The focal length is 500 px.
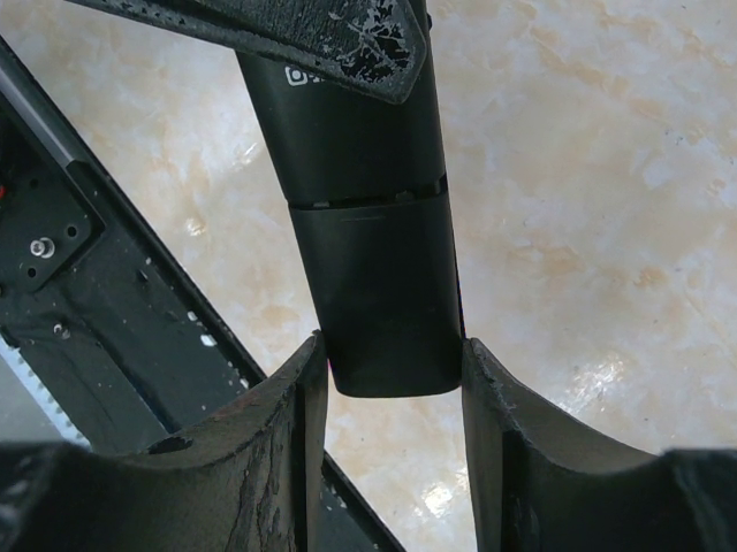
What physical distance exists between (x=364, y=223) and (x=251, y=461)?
0.07 meters

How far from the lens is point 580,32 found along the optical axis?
0.834ft

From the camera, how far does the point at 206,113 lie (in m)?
0.31

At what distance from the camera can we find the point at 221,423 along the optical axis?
8.6 cm

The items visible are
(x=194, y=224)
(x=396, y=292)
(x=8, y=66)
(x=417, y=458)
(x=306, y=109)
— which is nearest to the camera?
(x=306, y=109)

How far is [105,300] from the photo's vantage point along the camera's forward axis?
1.090 feet

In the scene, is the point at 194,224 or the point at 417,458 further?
the point at 194,224

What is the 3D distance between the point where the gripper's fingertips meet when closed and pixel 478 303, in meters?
0.14

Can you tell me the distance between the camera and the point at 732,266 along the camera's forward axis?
242 mm

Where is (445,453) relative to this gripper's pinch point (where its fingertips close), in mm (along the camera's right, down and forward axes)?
(36, 82, 138)

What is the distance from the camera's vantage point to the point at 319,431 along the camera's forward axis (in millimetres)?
104

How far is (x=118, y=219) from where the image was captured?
32.9cm

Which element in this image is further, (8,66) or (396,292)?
(8,66)

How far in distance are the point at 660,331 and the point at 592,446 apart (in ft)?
0.73

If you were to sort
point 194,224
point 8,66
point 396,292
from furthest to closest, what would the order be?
point 8,66
point 194,224
point 396,292

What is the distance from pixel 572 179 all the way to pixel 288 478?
23.4cm

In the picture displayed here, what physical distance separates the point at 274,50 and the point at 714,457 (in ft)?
0.29

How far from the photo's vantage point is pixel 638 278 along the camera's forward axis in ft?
0.83

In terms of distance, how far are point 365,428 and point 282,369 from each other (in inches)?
7.85

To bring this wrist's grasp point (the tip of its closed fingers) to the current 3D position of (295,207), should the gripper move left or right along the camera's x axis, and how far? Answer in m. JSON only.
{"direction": "left", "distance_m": 0.026}

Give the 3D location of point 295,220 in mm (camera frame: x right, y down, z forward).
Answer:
(-17, -13, 122)

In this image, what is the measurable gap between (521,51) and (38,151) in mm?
301

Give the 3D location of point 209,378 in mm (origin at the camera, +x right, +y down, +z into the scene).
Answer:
(-98, 64, 318)

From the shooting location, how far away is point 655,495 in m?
0.04

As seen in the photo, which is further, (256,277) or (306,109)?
(256,277)

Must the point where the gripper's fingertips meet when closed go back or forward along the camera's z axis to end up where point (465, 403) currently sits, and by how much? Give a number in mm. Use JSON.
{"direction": "back", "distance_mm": 26}

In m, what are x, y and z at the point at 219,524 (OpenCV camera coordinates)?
(-0.016, 0.028, 0.056)
